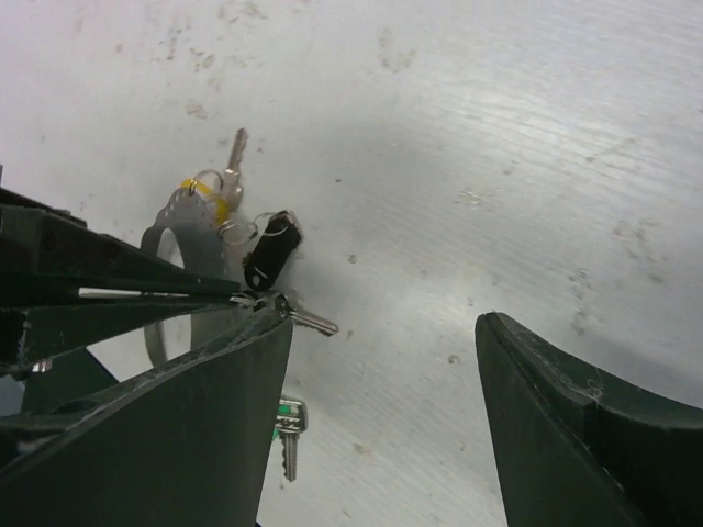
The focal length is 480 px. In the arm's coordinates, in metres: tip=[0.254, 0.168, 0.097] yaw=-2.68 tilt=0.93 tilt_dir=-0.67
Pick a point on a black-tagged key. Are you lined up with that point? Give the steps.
Black-tagged key: at (281, 236)
Where the gripper would land if lowered vertically: (479, 290)
Error right in the image ≈ -0.117 m
Error up in the image ≈ 0.026 m
Image right, in the arm's axes = (cos(yaw), sin(yaw)) = (cos(-2.68), sin(-2.68)) = (-0.895, -0.445)
Image up, in the arm's axes = (-sin(yaw), cos(yaw)) = (0.445, -0.895)
Move = error right × image right + error up × image up = -0.117 × (-0.895, -0.445) + 0.026 × (0.445, -0.895) = (0.116, 0.029) m
Goal = tip + move = (0.254, 0.168) + (0.116, 0.029) = (0.370, 0.197) m
Distance to move = √(0.116² + 0.029²) = 0.120 m
Lined up (within 0.02 m)? 0.120 ≥ 0.02, so no
